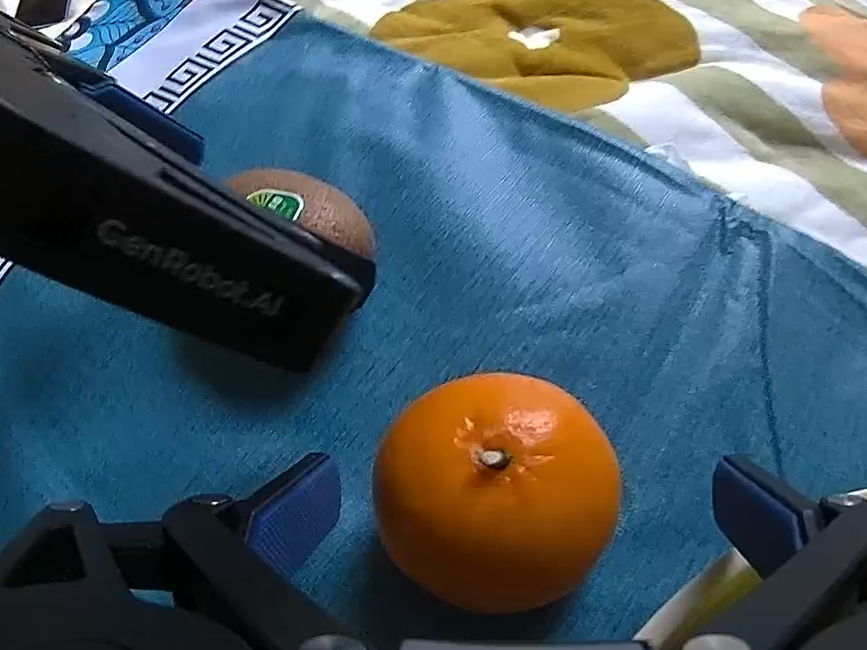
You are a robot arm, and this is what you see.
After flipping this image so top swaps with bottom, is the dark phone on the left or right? Left.
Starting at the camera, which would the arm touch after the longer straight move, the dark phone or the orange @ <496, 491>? The dark phone.
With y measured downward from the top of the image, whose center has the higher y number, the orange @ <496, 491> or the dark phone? The orange.
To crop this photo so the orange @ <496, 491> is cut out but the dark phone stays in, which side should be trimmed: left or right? Right.
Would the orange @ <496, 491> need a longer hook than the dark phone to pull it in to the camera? No.
